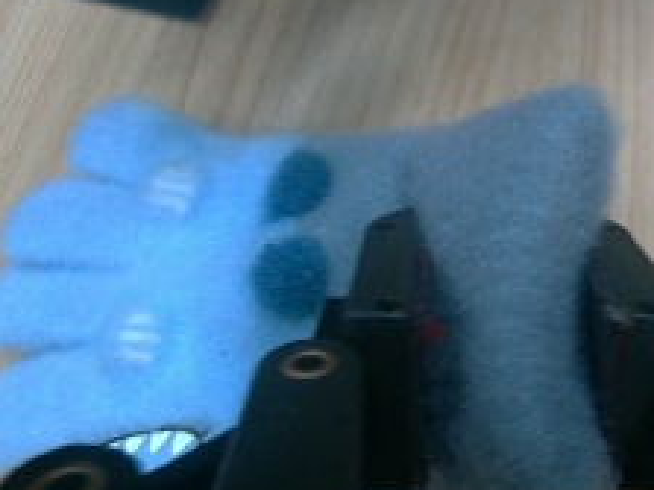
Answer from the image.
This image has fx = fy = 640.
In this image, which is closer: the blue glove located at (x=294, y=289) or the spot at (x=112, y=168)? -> blue glove located at (x=294, y=289)
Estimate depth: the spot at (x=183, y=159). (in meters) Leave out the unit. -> 0.124
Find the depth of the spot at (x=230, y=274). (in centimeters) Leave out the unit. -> 10.7
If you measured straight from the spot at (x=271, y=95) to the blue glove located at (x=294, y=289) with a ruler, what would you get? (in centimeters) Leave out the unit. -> 7.3
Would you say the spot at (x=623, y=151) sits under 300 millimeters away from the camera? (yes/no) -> yes
